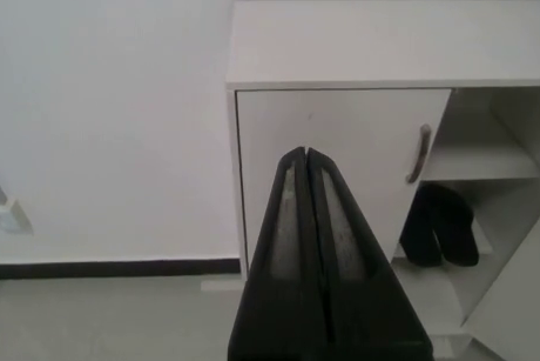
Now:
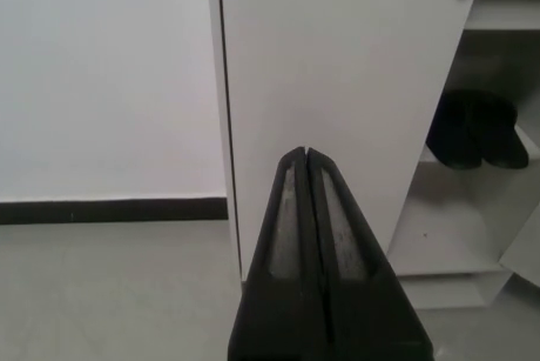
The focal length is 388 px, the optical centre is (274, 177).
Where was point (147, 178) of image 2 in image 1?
[174, 244]
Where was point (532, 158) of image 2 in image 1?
[483, 253]
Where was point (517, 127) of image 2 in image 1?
[474, 226]
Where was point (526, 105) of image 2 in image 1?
[481, 210]
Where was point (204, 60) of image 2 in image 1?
[224, 166]
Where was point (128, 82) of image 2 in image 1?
[162, 180]
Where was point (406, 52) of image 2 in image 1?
[375, 215]
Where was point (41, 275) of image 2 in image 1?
[88, 325]
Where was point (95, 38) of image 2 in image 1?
[138, 152]
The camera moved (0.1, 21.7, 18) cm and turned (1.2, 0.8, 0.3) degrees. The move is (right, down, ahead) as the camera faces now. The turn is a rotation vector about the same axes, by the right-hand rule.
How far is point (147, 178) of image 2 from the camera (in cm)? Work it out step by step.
Same point in image 1: (174, 244)
Lens distortion: small
With the camera's turn undone = (174, 244) rotated by (-1.2, -0.8, -0.3) degrees = (168, 253)
Shift in y = 253 − 178 = 75 px
Pixels from centre = 253 − 177 = 76 px
Depth = (focal length × move down − pixels from centre × move ahead) / shift = (388 × 21.7 − 76 × 18) / 75 = (8419.6 − 1368) / 75 = 7051.6 / 75 = 94.0 cm
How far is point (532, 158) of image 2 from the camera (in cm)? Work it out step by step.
Same point in image 1: (483, 253)
Lens distortion: small
With the camera's turn undone = (483, 253) rotated by (-1.2, -0.8, -0.3) degrees = (477, 260)
Shift in y = 260 − 158 = 102 px
Pixels from centre = 260 − 177 = 83 px
Depth = (focal length × move down − pixels from centre × move ahead) / shift = (388 × 21.7 − 83 × 18) / 102 = (8419.6 − 1494) / 102 = 6925.6 / 102 = 67.9 cm
